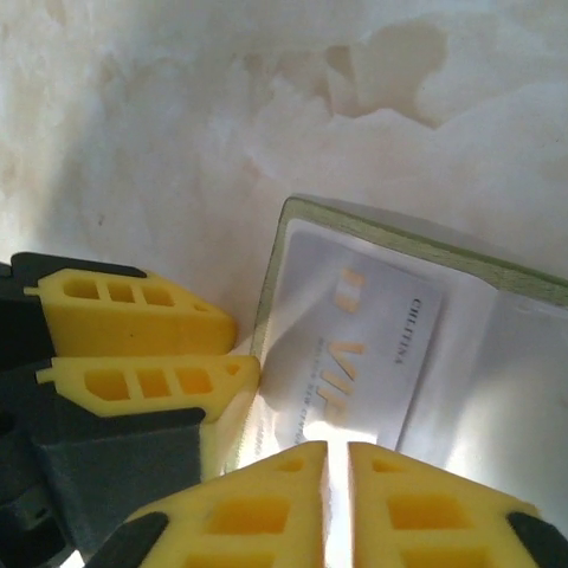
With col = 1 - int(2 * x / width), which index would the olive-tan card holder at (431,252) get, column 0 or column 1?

Column 0.

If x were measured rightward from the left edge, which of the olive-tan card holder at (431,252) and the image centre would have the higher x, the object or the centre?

The object.

